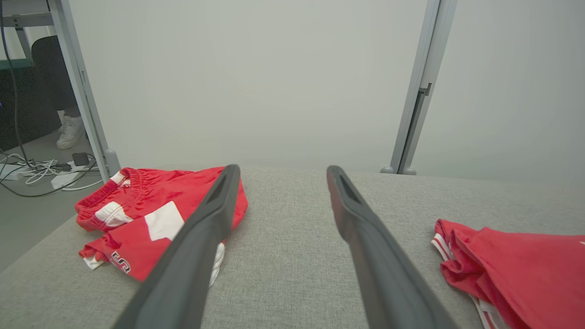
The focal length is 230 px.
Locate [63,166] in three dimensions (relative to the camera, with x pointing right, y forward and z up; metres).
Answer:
(-1.203, 1.146, -0.010)

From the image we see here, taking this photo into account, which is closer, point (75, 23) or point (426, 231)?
point (426, 231)

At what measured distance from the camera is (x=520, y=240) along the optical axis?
0.728 feet

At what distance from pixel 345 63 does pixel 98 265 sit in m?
0.640

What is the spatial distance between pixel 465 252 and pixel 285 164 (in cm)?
58.1

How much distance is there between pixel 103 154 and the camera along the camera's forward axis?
837 millimetres

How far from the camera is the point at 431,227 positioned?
0.299 m

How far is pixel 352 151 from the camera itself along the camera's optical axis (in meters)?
0.724

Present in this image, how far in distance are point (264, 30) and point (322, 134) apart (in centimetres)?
33.3

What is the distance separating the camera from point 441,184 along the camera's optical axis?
1.383 ft

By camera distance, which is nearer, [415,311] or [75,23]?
[415,311]

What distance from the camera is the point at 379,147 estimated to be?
2.331 ft

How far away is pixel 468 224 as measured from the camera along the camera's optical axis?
30.5 centimetres

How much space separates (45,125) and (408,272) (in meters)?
2.072

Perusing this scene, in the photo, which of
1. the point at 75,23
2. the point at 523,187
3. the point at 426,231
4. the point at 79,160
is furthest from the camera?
the point at 79,160

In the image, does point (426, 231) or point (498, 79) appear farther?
point (498, 79)

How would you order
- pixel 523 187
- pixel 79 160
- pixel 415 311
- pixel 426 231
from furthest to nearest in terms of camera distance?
1. pixel 79 160
2. pixel 523 187
3. pixel 426 231
4. pixel 415 311

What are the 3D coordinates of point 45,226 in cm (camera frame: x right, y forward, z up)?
(-95.5, 83.5, -24.1)

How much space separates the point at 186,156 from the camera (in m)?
0.791

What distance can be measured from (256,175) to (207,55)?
42.8cm

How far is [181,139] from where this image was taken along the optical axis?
29.99 inches

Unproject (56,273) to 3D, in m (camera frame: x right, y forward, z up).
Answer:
(-0.255, 0.235, -0.118)

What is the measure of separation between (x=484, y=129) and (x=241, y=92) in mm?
719
